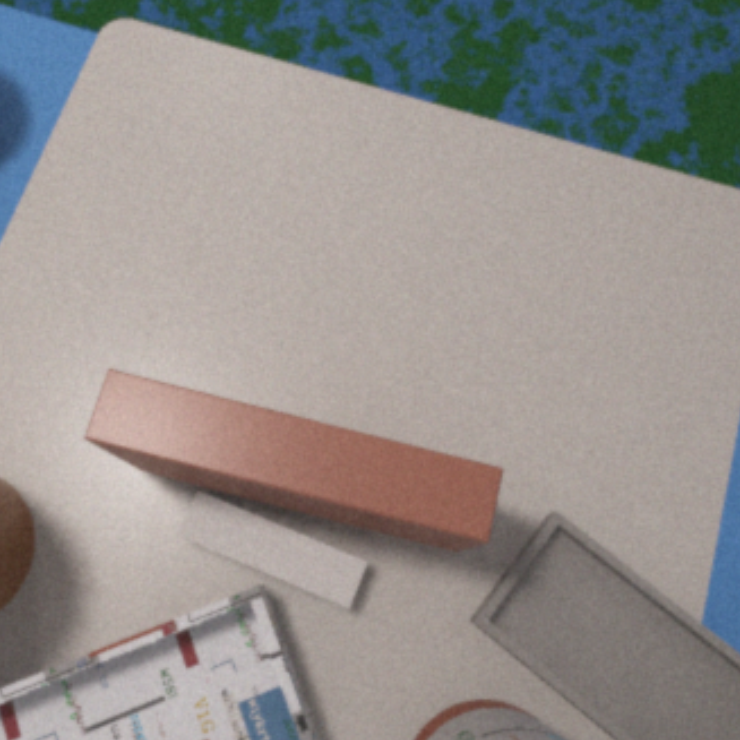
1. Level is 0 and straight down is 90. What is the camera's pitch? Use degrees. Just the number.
73
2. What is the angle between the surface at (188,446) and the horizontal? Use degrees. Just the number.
0
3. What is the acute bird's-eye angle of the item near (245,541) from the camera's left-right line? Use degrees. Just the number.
22
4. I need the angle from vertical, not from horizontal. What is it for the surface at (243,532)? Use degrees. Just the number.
90
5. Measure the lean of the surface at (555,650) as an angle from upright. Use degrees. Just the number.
90
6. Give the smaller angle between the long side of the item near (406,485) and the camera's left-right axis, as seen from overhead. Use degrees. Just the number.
14
